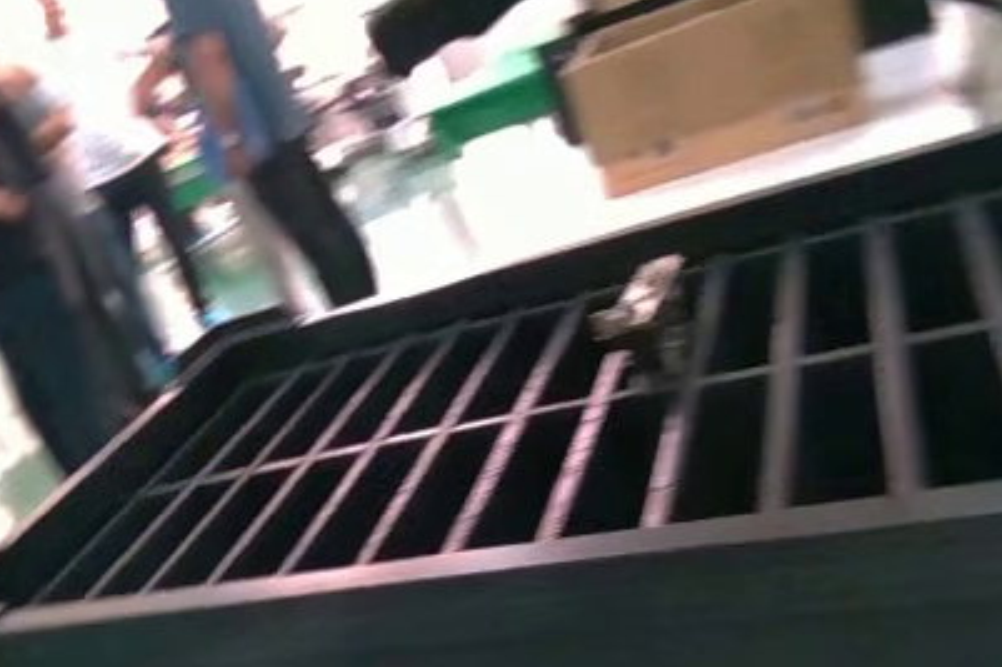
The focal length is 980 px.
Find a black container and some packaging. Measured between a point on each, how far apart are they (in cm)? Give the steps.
Black container: pixel (423, 598), depth ≈ 29.3 cm
Packaging: pixel (723, 76), depth ≈ 109.2 cm
Offset in the image plane ≈ 59.7 cm
Depth offset = 109.2 - 29.3 = 79.9 cm
Straight-line distance = sqrt(offset in the image plane^2 + depth offset^2) = sqrt(59.7^2 + 79.9^2) = 99.7 cm
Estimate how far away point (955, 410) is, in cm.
33.1
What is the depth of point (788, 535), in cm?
23.7
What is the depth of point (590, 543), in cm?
27.0
